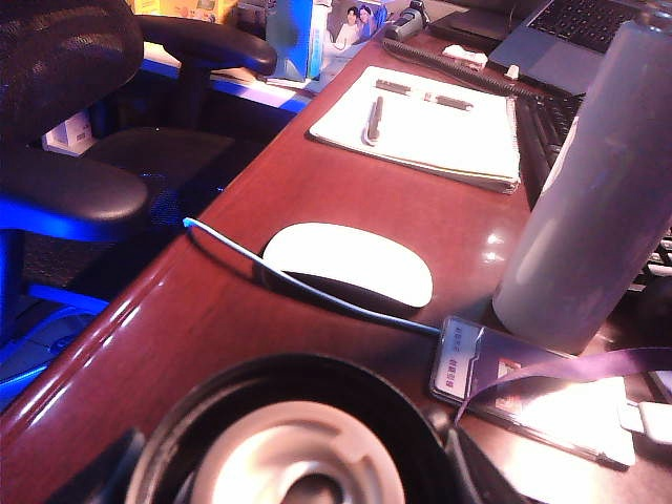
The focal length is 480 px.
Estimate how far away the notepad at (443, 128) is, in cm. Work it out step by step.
True size: about 21.6 cm
Opposite edges: (337, 102), (517, 147)
Size in the image = sqrt((517 - 337)^2 + (147 - 102)^2) = 186 px
Depth = focal length * true size / size in the image = 480 * 21.6 / 186 = 55.7 cm
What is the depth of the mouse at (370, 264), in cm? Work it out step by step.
True size: about 11.4 cm
Opposite edges: (268, 244), (430, 277)
Size in the image = sqrt((430 - 268)^2 + (277 - 244)^2) = 165 px
Depth = focal length * true size / size in the image = 480 * 11.4 / 165 = 33.2 cm
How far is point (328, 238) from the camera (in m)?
0.34
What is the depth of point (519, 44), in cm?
87.0
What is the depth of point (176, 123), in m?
1.02
